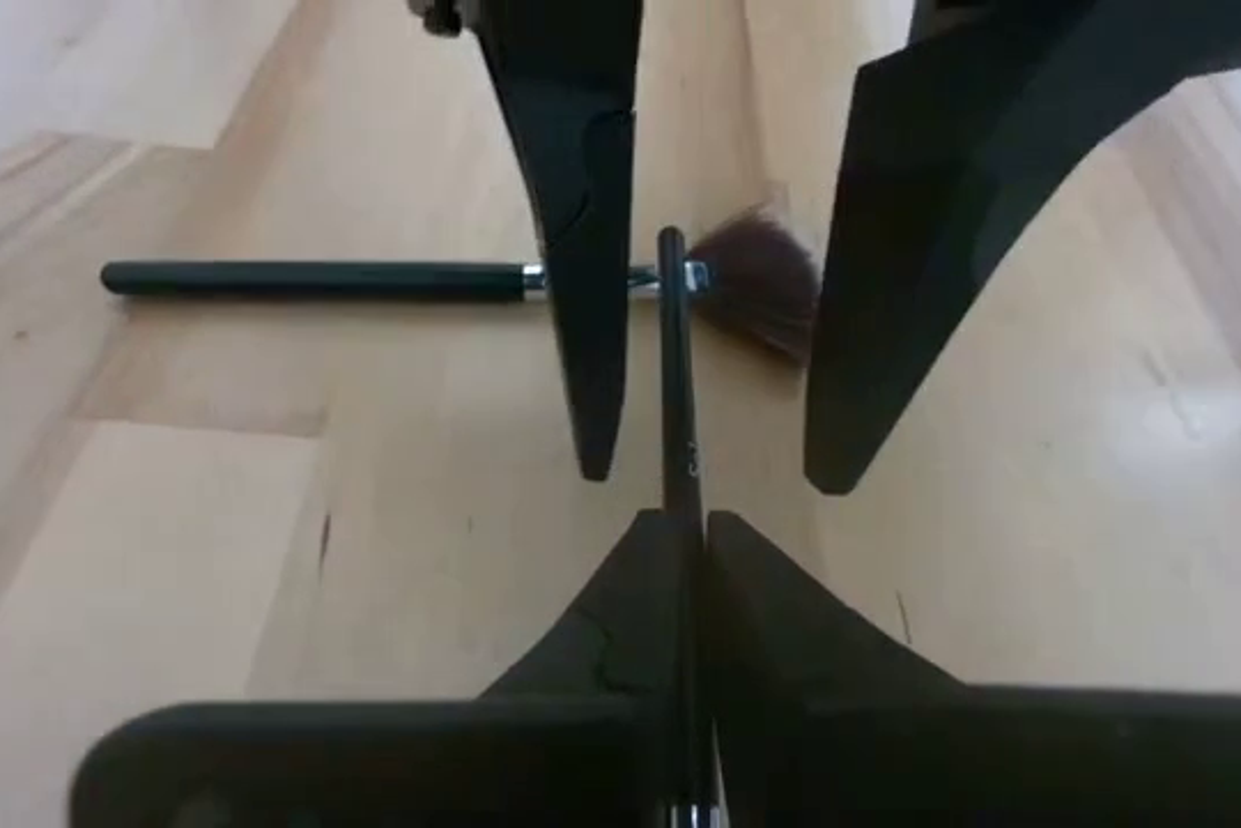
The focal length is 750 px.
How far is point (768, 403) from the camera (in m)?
0.153
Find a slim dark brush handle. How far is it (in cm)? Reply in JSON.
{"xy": [253, 279], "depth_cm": 15.0}
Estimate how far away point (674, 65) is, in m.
0.221
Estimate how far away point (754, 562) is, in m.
0.087
